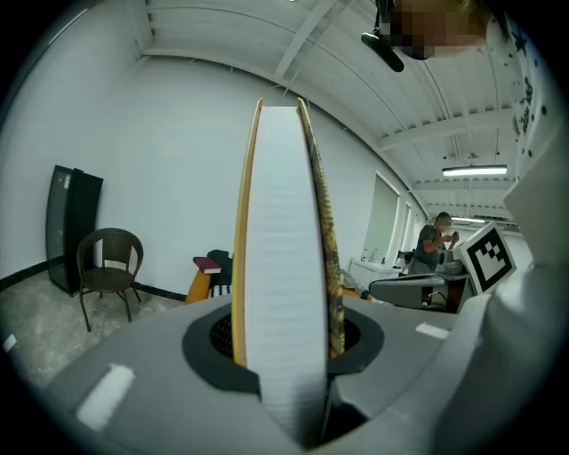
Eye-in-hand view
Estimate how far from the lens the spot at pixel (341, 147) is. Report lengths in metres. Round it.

About 1.70 metres.

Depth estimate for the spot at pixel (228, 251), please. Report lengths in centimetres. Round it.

About 124 centimetres.

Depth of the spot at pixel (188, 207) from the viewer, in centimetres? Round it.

About 106 centimetres.

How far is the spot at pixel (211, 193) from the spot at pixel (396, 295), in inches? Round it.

About 53 inches.

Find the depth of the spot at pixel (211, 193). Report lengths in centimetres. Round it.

About 114 centimetres.

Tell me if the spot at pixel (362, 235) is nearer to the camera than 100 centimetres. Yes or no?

No.

